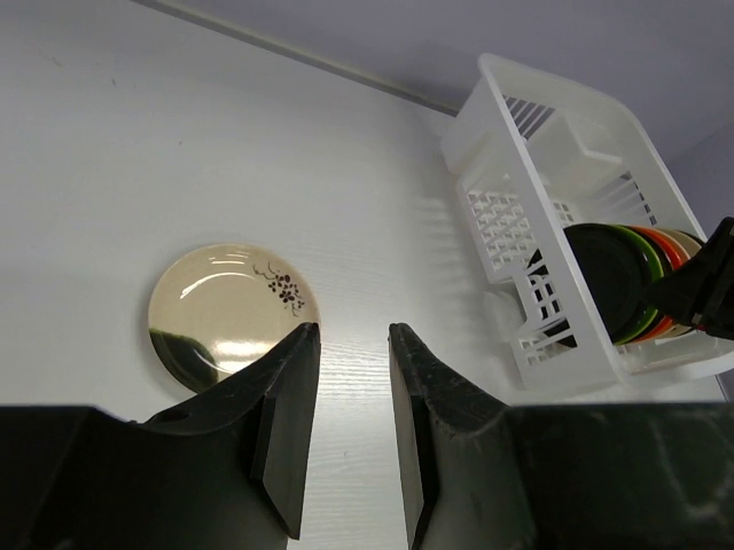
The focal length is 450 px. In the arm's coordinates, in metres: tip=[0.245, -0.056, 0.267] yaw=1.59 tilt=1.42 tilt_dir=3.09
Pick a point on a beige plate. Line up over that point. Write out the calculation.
Beige plate: at (227, 300)
Spot straight below the gripper: (222, 448)
Offset right in the image ≈ -0.015 m
Offset up in the image ≈ 0.125 m
Image right, in the arm's axes = (cos(yaw), sin(yaw)) = (cos(1.59), sin(1.59)) = (-0.019, 1.000)
Image up, in the arm's axes = (-sin(yaw), cos(yaw)) = (-1.000, -0.019)
Move = offset right × image right + offset up × image up = -0.015 × (-0.019, 1.000) + 0.125 × (-1.000, -0.019) = (-0.125, -0.017) m
Target = tip + move = (0.245, -0.056) + (-0.125, -0.017) = (0.120, -0.073) m
Length of the move = √((-0.125)² + (-0.017)²) = 0.126 m
Already lined up (within 0.02 m)? 0.126 ≥ 0.02, so no
